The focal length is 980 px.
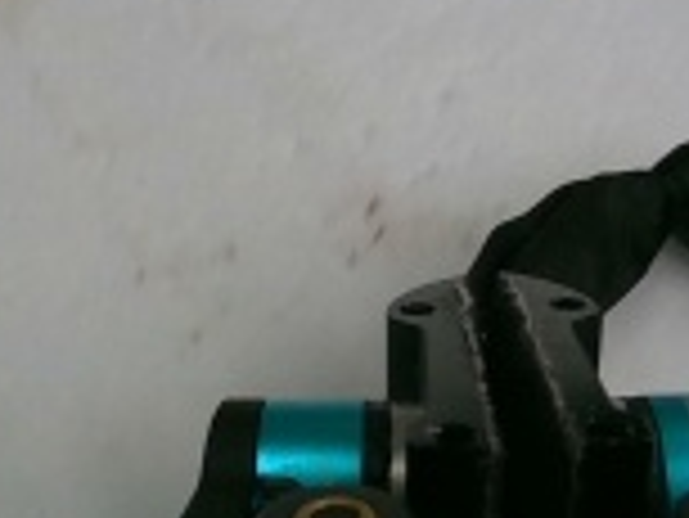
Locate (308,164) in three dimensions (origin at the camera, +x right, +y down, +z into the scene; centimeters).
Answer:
(-0.5, -1.4, 14.4)

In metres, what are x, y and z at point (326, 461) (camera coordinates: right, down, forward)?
(-0.001, 0.017, 0.081)

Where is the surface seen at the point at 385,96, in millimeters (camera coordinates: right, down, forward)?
(6, -25, 154)

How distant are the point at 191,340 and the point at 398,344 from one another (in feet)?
0.13

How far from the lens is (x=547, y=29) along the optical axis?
0.17 meters

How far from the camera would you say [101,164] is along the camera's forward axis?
140 mm

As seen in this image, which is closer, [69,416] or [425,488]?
[425,488]

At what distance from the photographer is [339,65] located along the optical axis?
15.7 cm

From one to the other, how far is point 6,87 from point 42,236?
2.8cm

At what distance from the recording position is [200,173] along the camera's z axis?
0.463 feet

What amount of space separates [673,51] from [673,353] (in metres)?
0.06

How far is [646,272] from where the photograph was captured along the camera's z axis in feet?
0.43

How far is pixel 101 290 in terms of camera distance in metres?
0.13

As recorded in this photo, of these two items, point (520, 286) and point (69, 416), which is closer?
point (520, 286)

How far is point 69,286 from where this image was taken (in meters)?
0.13

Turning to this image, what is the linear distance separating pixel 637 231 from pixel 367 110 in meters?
0.05

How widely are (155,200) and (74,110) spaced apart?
0.82 inches

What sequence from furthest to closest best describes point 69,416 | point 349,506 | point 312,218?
1. point 312,218
2. point 69,416
3. point 349,506

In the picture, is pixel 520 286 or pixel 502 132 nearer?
pixel 520 286

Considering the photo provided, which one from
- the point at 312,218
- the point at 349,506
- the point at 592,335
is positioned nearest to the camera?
the point at 349,506

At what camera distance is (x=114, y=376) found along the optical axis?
0.395 feet

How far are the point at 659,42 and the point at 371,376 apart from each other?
0.09 meters

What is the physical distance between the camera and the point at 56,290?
0.13 m
